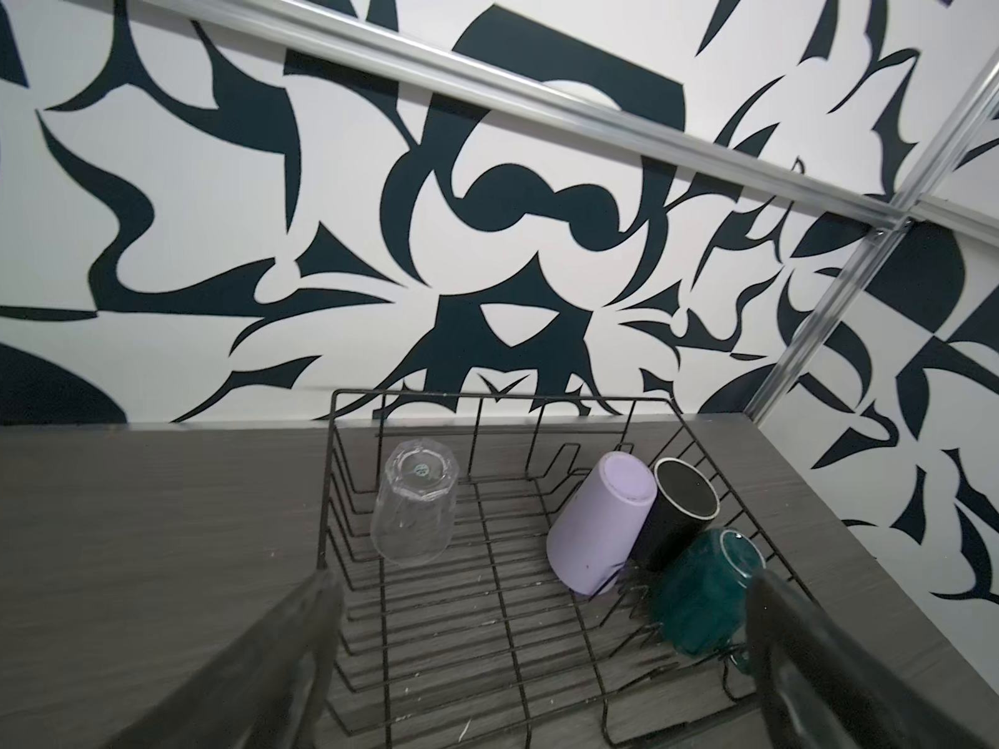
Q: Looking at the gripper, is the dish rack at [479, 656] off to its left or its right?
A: Left.
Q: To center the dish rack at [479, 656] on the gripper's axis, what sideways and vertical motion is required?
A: Left: 49 millimetres and down: 301 millimetres.
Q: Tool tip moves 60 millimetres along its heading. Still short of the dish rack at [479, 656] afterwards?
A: Yes.
